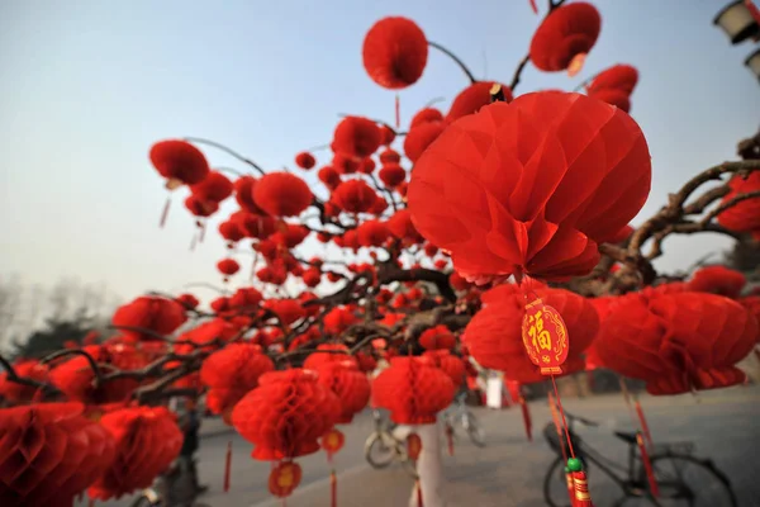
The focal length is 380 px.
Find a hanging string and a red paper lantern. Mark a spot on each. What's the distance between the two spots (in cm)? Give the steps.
Hanging string: at (563, 416), depth ≈ 32.7 cm
Red paper lantern: at (530, 186), depth ≈ 33.5 cm
Difference in the image plane ≈ 20.2 cm
Depth difference = 33.5 - 32.7 = 0.8 cm
Straight-line distance = √(difference in the image plane² + depth difference²) = √(20.2² + 0.8²) = 20.2 cm
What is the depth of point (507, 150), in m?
0.33
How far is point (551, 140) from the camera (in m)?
0.33
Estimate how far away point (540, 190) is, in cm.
33.8
